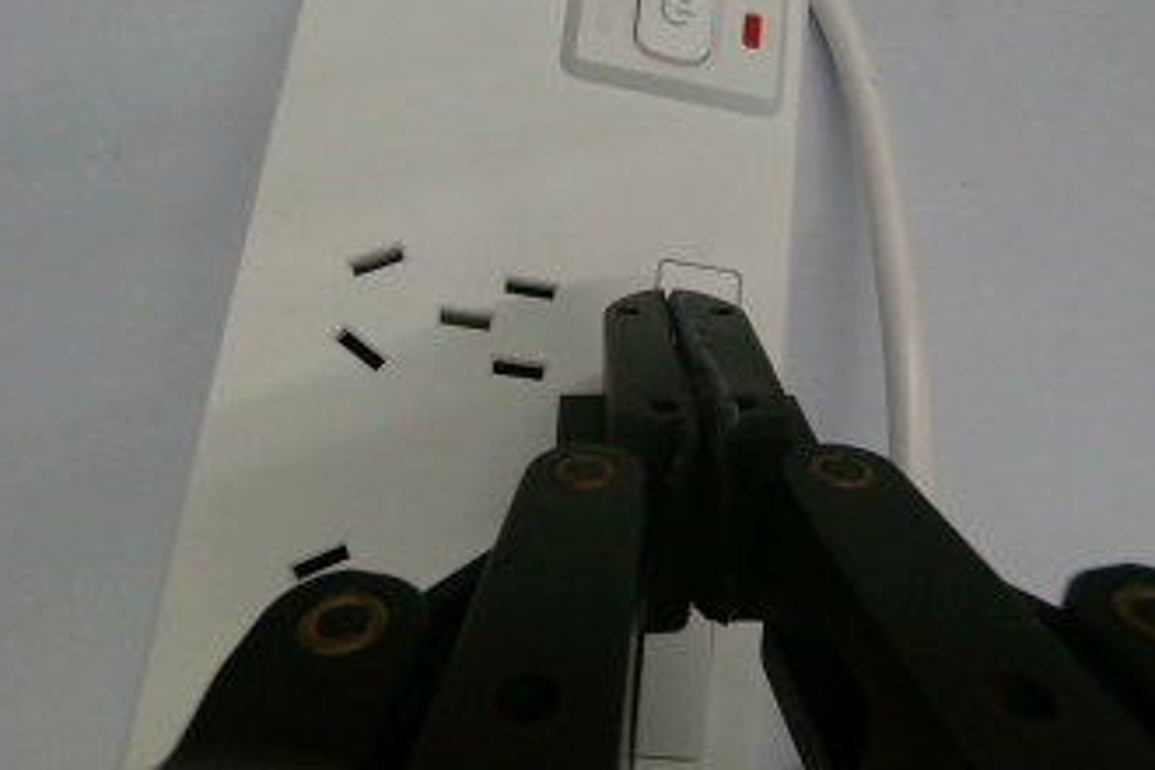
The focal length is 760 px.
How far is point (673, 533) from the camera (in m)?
0.08
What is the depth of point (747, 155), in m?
0.13
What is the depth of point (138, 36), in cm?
14.1
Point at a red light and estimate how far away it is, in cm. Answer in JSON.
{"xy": [754, 33], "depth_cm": 13.4}
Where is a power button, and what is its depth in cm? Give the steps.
Position in the image: (673, 15)
Endpoints: (640, 9), (713, 17)
Size in the image = sqrt((713 - 640)**2 + (17 - 9)**2) = 73 px
True size ~ 1.3 cm
Depth = focal length * true size / size in the image = 760 * 1.3 / 73 = 13.5 cm
